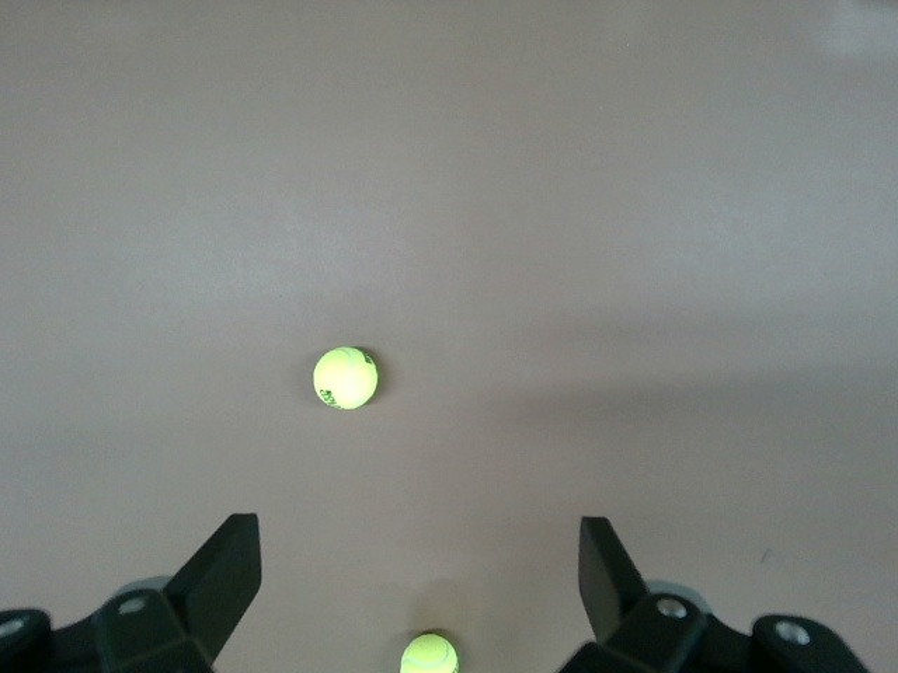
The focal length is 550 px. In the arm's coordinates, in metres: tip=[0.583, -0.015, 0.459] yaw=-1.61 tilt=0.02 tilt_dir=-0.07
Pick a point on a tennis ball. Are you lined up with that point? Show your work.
Tennis ball: at (344, 377)
Spot straight below the gripper: (445, 370)
Gap right in the image ≈ -0.106 m
Gap up in the image ≈ 0.001 m
Image right, in the arm's axes = (cos(yaw), sin(yaw)) = (cos(-1.61), sin(-1.61)) = (-0.039, -0.999)
Image up, in the arm's axes = (-sin(yaw), cos(yaw)) = (0.999, -0.039)
Move = gap right × image right + gap up × image up = -0.106 × (-0.039, -0.999) + 0.001 × (0.999, -0.039) = (0.005, 0.106) m
Goal = tip + move = (0.583, -0.015) + (0.005, 0.106) = (0.588, 0.091) m
Length of the move = √(0.005² + 0.106²) = 0.106 m
Lined up (within 0.02 m)? 0.106 ≥ 0.02, so no
